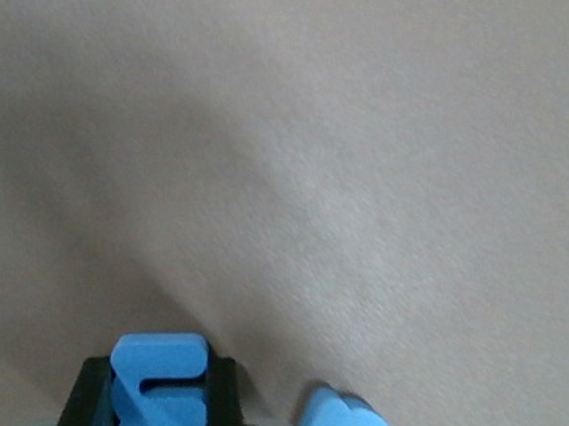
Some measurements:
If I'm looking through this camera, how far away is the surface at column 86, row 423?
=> About 126 millimetres from the camera.
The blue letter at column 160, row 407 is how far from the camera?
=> I'd estimate 148 millimetres.
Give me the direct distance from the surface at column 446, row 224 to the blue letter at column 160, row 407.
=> Looks like 85 millimetres.
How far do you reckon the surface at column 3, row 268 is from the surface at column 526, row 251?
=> Somewhere around 134 millimetres.
